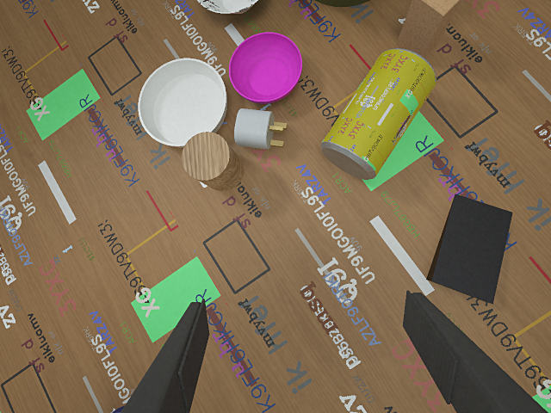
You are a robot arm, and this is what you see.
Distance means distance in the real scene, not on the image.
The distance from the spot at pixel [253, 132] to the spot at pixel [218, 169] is 63 millimetres.
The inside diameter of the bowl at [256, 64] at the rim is 83 millimetres.
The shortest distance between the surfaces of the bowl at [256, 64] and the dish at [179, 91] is 9 millimetres.
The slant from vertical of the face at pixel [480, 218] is 80°.
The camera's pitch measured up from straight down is 11°.
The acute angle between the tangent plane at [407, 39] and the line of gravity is 0°.
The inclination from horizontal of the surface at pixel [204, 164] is 0°.
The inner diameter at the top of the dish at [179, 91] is 106 millimetres.
